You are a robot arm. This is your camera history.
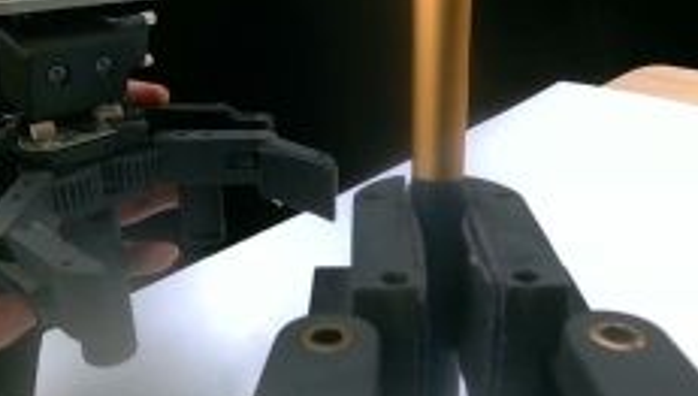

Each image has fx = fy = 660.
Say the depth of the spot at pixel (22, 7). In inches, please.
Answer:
8.7 inches
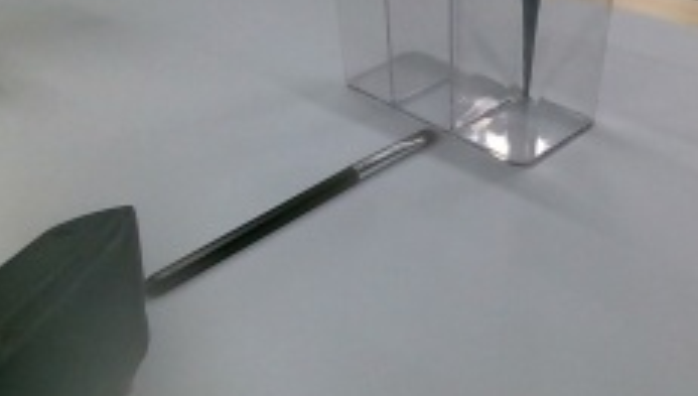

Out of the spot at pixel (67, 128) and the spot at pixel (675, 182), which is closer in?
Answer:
The spot at pixel (675, 182)
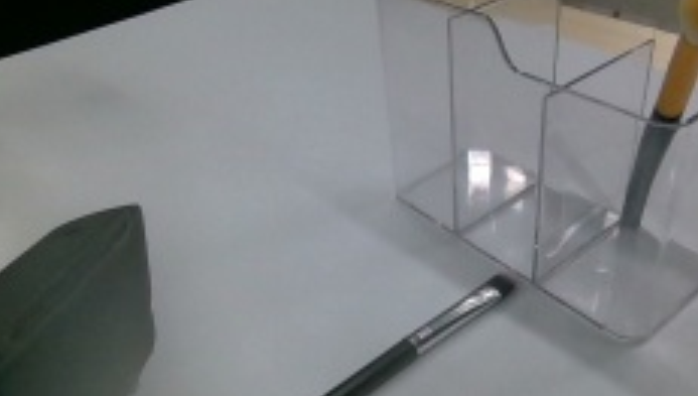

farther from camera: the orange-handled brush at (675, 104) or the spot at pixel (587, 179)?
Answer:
The spot at pixel (587, 179)
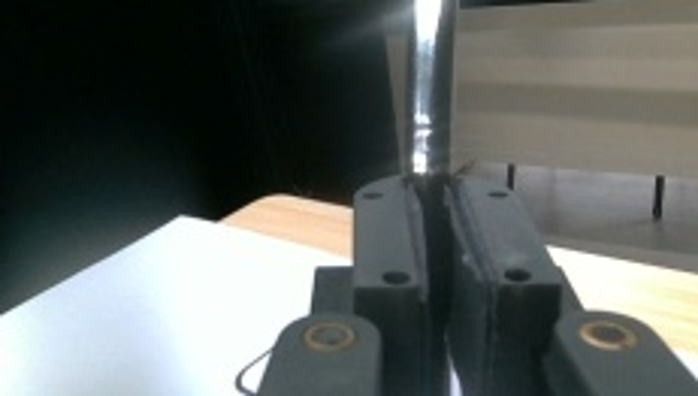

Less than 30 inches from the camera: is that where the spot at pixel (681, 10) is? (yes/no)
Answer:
No
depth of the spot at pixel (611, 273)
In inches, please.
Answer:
16.4 inches
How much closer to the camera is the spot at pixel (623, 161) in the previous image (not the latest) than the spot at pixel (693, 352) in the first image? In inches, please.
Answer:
3.9 inches
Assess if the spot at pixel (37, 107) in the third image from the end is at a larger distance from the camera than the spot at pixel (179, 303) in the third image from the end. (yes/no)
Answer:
Yes
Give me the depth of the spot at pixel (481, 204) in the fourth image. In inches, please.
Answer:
3.7 inches
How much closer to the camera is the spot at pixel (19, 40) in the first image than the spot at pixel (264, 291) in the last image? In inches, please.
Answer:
8.7 inches
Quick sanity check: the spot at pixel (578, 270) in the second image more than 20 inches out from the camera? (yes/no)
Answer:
No
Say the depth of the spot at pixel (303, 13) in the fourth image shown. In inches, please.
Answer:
53.8 inches
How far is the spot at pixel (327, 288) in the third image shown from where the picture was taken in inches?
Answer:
10.1 inches
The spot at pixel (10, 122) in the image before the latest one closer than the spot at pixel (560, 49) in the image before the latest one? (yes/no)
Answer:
No
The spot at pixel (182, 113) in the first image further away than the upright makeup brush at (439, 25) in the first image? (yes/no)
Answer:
Yes
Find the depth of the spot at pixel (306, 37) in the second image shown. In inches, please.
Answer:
16.8 inches
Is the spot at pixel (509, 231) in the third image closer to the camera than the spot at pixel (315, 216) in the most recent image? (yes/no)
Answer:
Yes
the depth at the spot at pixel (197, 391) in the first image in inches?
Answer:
14.9 inches
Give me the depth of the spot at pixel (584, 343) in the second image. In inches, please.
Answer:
8.1 inches
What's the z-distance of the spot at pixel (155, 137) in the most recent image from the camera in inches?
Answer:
57.1 inches
